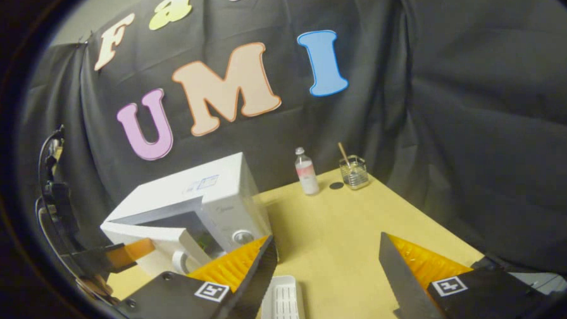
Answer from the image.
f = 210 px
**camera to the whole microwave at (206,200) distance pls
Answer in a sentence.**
The range from the camera to the whole microwave at (206,200) is 371 millimetres.

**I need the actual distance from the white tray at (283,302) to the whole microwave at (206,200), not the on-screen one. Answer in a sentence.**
From the white tray at (283,302) to the whole microwave at (206,200) it is 286 millimetres.

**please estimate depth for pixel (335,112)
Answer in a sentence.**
The range from the camera to pixel (335,112) is 785 millimetres.

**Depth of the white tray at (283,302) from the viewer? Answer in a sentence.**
The depth of the white tray at (283,302) is 322 millimetres.

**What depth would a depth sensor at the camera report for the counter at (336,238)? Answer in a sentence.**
The picture puts the counter at (336,238) at a depth of 491 millimetres.

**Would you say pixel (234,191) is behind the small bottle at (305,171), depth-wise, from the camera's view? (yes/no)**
no

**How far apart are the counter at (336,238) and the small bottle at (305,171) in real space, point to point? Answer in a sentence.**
distance from the counter at (336,238) to the small bottle at (305,171) is roughly 302 millimetres

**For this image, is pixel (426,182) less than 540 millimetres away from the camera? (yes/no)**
no

